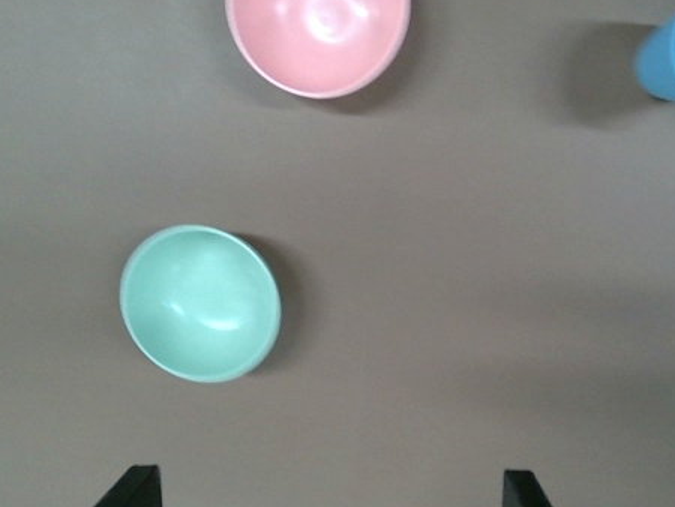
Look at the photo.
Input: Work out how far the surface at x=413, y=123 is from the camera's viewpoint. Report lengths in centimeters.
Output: Estimated at 49.6 centimeters.
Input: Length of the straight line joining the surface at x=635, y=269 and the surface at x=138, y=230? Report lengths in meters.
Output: It comes to 0.449 meters.
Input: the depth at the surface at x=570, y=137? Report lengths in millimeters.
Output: The camera is 481 millimeters from the surface at x=570, y=137.
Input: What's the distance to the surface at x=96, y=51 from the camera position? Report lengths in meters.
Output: About 0.520 meters from the camera.
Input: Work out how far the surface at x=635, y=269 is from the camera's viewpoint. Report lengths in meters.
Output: Around 0.494 meters.
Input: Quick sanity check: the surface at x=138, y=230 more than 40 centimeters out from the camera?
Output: Yes.
